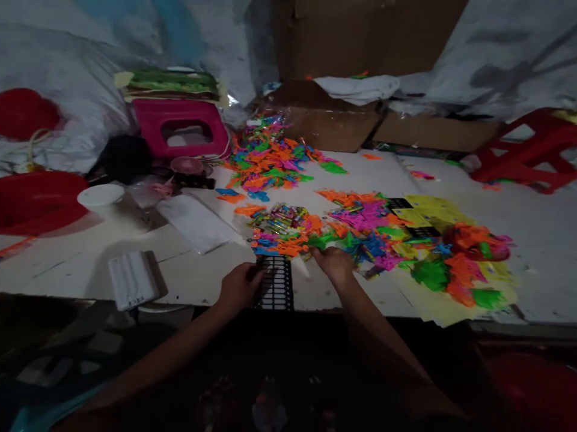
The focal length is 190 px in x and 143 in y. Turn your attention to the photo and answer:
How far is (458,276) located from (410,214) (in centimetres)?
25.8

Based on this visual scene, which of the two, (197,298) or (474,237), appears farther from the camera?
(474,237)

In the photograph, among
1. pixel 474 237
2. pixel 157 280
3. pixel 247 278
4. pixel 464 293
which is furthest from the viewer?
pixel 474 237

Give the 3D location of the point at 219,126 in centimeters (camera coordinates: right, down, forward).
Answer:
(-24.4, -42.0, 65.2)

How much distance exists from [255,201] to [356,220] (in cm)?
31.5

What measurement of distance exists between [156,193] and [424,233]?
0.81 metres

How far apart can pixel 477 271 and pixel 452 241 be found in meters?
0.11

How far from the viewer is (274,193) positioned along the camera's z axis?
25.57 inches

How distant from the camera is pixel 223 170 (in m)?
0.70

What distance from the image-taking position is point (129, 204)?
37.9 cm

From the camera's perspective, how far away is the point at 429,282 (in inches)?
18.95

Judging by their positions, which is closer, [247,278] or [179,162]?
[247,278]

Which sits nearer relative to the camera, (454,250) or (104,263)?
(104,263)

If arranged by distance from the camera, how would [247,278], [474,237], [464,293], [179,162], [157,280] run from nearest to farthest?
[247,278]
[157,280]
[464,293]
[474,237]
[179,162]

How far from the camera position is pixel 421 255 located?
1.803 feet

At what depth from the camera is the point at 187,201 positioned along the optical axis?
55.8 cm

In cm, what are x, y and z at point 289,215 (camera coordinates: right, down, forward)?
(0.1, -0.3, 56.6)

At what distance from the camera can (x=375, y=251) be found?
495mm

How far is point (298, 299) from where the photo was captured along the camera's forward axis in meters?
0.42

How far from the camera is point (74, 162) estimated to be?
0.54 metres

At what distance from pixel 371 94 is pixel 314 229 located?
2.002ft

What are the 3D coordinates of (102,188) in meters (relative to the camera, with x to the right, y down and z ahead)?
(-0.383, -0.075, 0.357)

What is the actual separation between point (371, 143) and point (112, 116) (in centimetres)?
101.7
